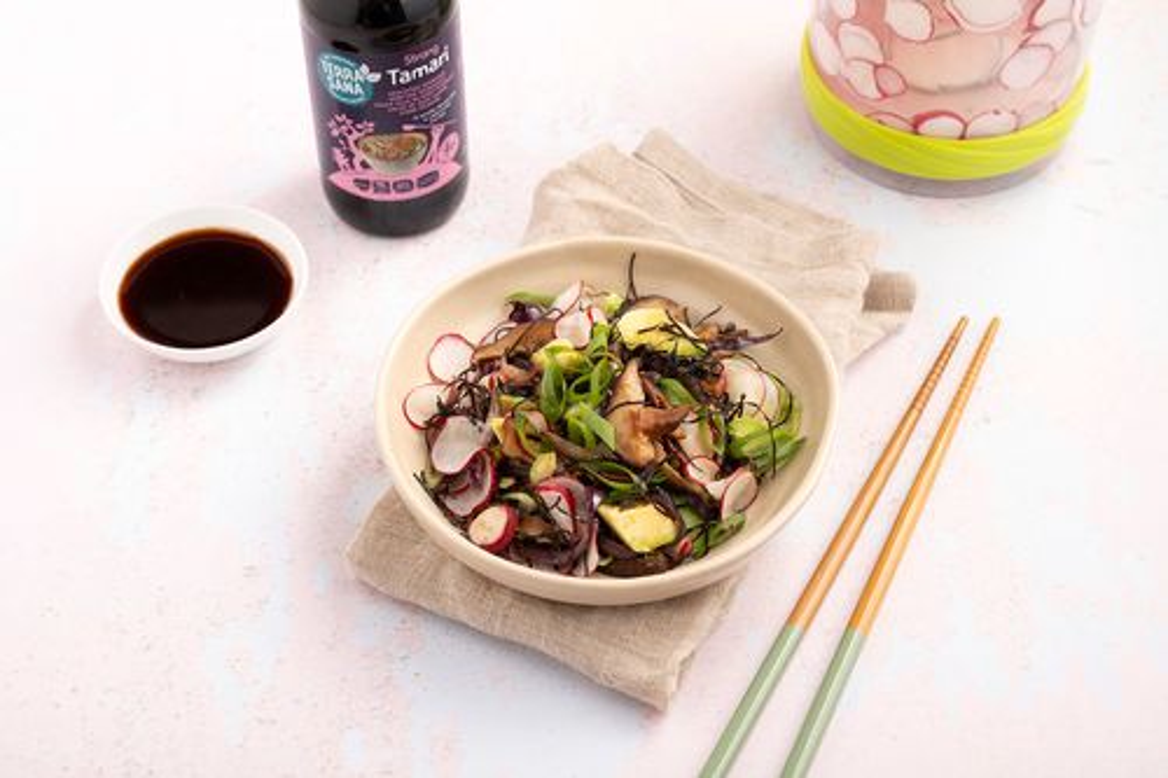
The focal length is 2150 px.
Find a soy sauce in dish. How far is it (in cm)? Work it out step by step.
Location: (204, 288)
Opposite edges: (120, 302), (290, 276)
Apparent size = √((290 - 120)² + (302 - 276)²) = 172 px
Physical size ≈ 8.0 cm
Distance = focal length × physical size / apparent size = 2150 × 8.0 / 172 = 100.0 cm
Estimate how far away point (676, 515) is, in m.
0.88
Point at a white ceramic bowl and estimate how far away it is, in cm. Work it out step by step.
Location: (610, 272)
Opposite edges: (377, 393), (835, 393)
Apparent size = 835 - 377 = 458 px
Physical size ≈ 19.9 cm
Distance = focal length × physical size / apparent size = 2150 × 19.9 / 458 = 93.4 cm
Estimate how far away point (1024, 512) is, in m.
0.95
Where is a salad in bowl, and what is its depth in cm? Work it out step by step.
Location: (603, 428)
Opposite edges: (416, 433), (800, 419)
Apparent size = √((800 - 416)² + (433 - 419)²) = 384 px
Physical size ≈ 16.0 cm
Distance = focal length × physical size / apparent size = 2150 × 16.0 / 384 = 89.6 cm
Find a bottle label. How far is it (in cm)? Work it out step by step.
Location: (388, 115)
Opposite edges: (309, 31), (421, 195)
Apparent size = √((421 - 309)² + (195 - 31)²) = 199 px
Physical size ≈ 9.0 cm
Distance = focal length × physical size / apparent size = 2150 × 9.0 / 199 = 97.2 cm
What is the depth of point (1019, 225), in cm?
106.6
